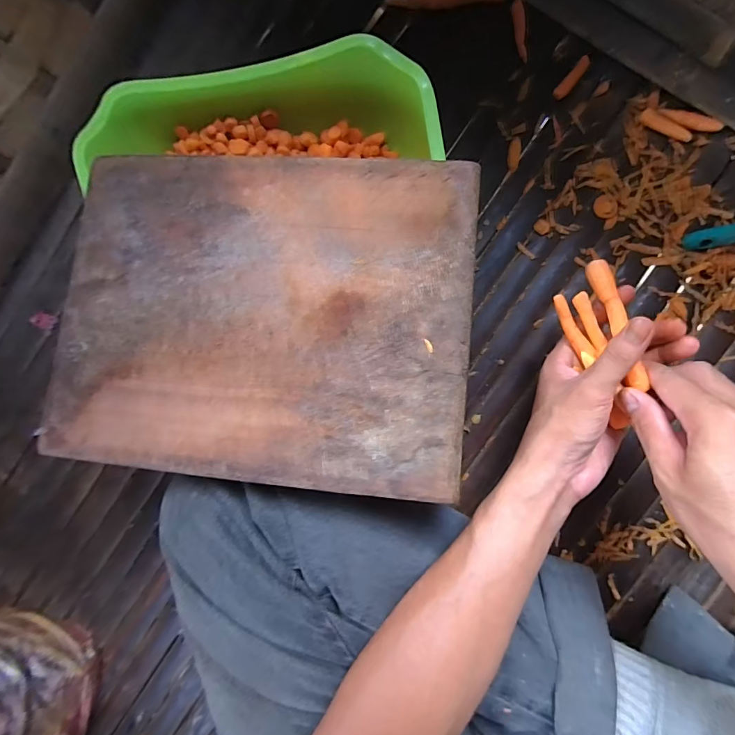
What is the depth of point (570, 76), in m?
0.374
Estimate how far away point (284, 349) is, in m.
0.263
